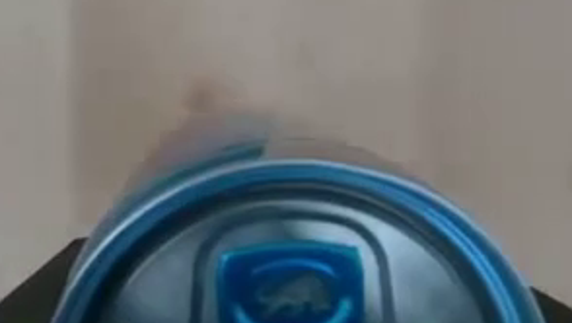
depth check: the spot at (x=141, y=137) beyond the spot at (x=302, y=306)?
Yes
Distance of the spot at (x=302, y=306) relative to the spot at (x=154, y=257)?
0.7 inches
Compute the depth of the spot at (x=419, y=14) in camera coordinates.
10.4 inches
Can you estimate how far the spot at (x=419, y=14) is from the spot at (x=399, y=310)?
8.2 inches
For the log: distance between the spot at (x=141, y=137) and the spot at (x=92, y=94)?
1.0 inches
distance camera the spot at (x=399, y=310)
3.0 inches
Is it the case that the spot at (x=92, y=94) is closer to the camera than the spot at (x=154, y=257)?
No
